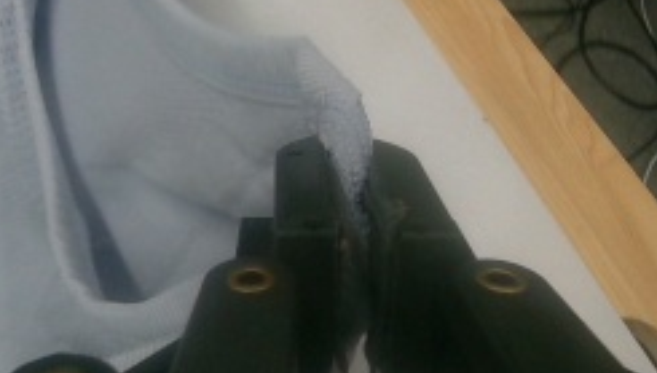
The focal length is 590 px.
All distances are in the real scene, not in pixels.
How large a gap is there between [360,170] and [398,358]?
0.043m

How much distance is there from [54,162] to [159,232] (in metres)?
0.057

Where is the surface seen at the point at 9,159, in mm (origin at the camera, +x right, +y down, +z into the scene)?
(-138, -12, 241)

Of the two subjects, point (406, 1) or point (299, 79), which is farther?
point (406, 1)

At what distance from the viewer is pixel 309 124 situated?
0.417ft

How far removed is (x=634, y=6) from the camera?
5.167 ft

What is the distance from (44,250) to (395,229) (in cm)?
19.2

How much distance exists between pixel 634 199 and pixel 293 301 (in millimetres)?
365

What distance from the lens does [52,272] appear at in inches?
8.86

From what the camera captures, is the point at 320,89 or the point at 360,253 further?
the point at 320,89

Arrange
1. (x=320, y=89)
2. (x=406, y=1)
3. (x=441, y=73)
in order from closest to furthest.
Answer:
(x=320, y=89)
(x=441, y=73)
(x=406, y=1)

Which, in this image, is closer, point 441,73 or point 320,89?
point 320,89

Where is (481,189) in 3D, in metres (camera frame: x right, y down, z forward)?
(0.082, 0.001, 0.326)

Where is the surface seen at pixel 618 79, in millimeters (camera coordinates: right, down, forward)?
(682, -256, 1422)

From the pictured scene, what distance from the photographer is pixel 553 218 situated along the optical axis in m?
0.329

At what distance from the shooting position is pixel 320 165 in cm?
10.9

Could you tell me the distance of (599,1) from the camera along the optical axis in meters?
1.549

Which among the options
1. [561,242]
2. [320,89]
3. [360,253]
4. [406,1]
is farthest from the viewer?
[406,1]

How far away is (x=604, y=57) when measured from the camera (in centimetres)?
144.8

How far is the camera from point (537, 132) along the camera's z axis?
1.268 feet

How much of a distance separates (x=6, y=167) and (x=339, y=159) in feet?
0.608

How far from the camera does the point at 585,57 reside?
143.1 centimetres
